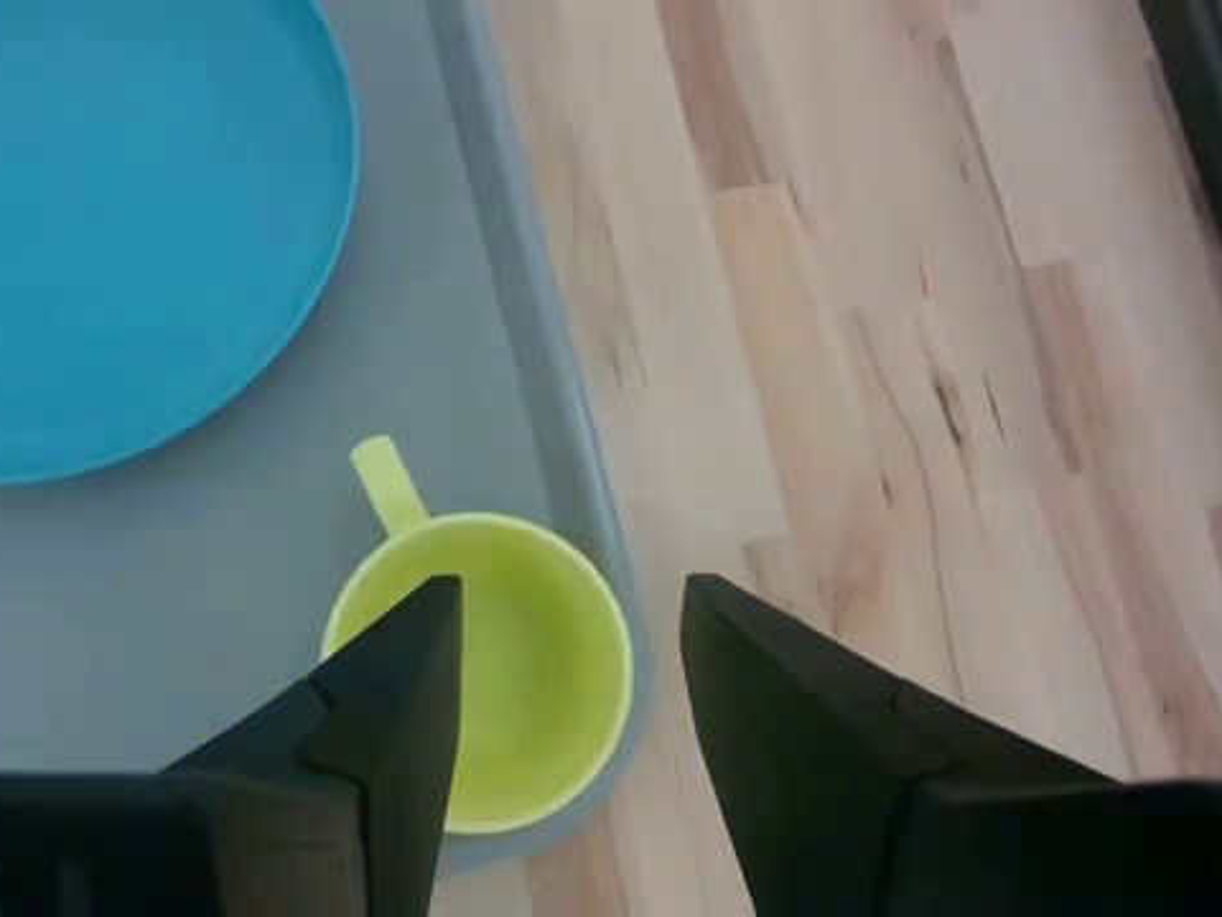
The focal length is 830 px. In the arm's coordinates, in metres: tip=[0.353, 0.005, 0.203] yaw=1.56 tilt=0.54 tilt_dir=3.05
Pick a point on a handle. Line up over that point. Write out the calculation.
Handle: pixel (375, 457)
Where the gripper would land: (498, 607)
Gap right in the image ≈ -0.039 m
Gap up in the image ≈ 0.044 m
Image right, in the arm's axes = (cos(yaw), sin(yaw)) = (cos(1.56), sin(1.56)) = (0.011, 1.000)
Image up, in the arm's axes = (-sin(yaw), cos(yaw)) = (-1.000, 0.011)
Move = gap right · image right + gap up · image up = -0.039 · (0.011, 1.000) + 0.044 · (-1.000, 0.011) = (-0.044, -0.039) m
New position = tip + move = (0.353, 0.005) + (-0.044, -0.039) = (0.309, -0.034) m
Distance to move = √((-0.044)² + (-0.039)²) = 0.059 m
Lined up before the move (within 0.02 m)? 0.059 ≥ 0.02, so no
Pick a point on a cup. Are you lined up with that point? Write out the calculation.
Cup: pixel (546, 625)
Where the gripper would land: (498, 607)
Gap right in the image ≈ 0.016 m
Gap up in the image ≈ -0.007 m
Image right, in the arm's axes = (cos(yaw), sin(yaw)) = (cos(1.56), sin(1.56)) = (0.011, 1.000)
Image up, in the arm's axes = (-sin(yaw), cos(yaw)) = (-1.000, 0.011)
Move = gap right · image right + gap up · image up = 0.016 · (0.011, 1.000) + (-0.007) · (-1.000, 0.011) = (0.007, 0.016) m
New position = tip + move = (0.353, 0.005) + (0.007, 0.016) = (0.360, 0.021) m
Distance to move = √(0.007² + 0.016²) = 0.017 m
Lined up (within 0.02 m)? 0.017 < 0.02, so yes
